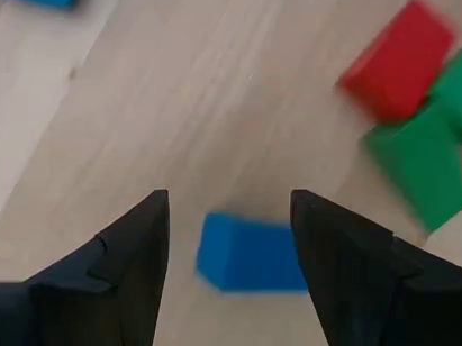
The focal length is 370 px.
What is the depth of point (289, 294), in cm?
18.0
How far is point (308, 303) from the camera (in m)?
0.181
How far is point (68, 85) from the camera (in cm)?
17.4
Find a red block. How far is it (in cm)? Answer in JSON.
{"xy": [388, 80], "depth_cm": 15.7}
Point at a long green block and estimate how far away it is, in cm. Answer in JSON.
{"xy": [413, 145], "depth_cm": 16.1}
